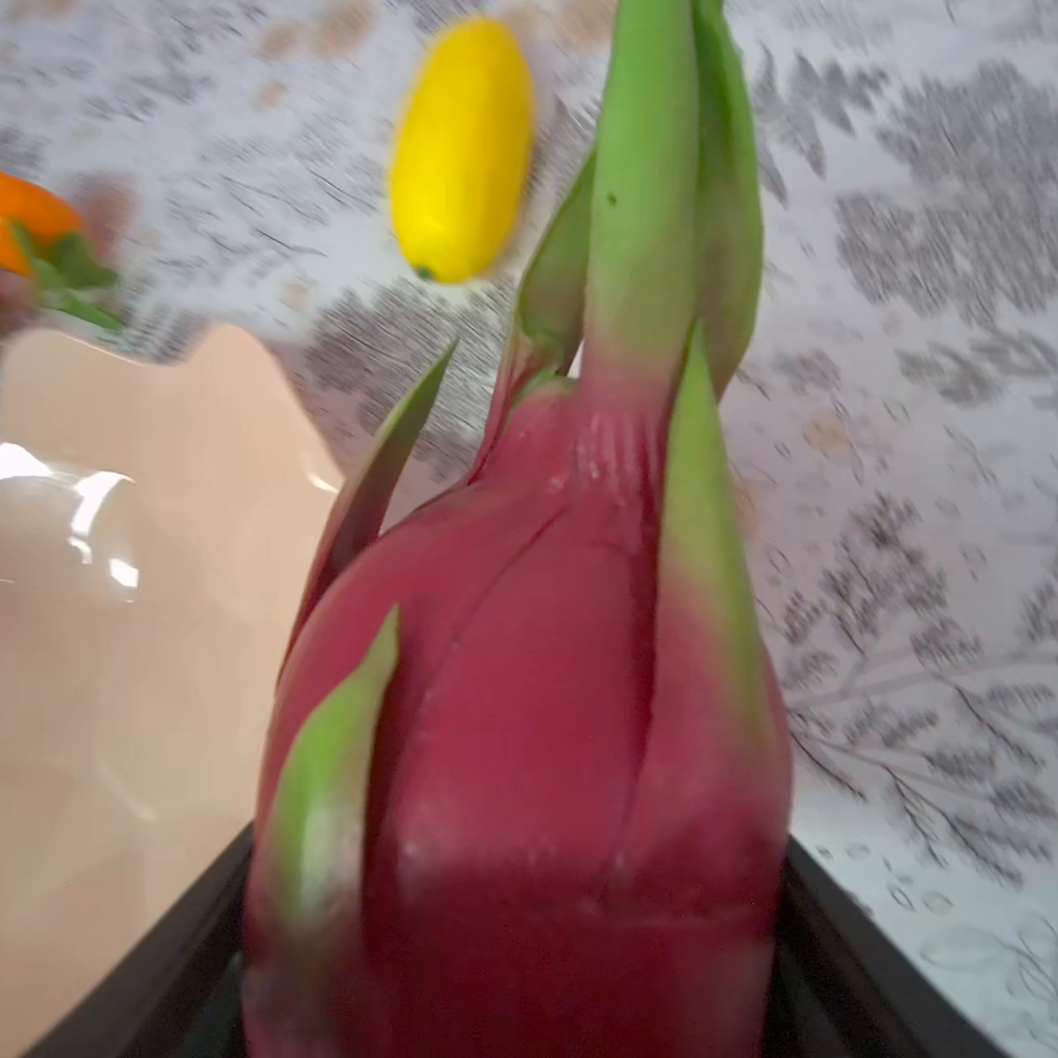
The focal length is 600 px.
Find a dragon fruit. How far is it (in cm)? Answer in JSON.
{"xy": [521, 835], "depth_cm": 6.1}
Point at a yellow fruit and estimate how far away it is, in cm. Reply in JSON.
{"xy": [463, 152], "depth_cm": 22.4}
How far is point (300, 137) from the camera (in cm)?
32.3
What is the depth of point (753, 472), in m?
0.21
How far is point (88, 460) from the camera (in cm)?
24.3
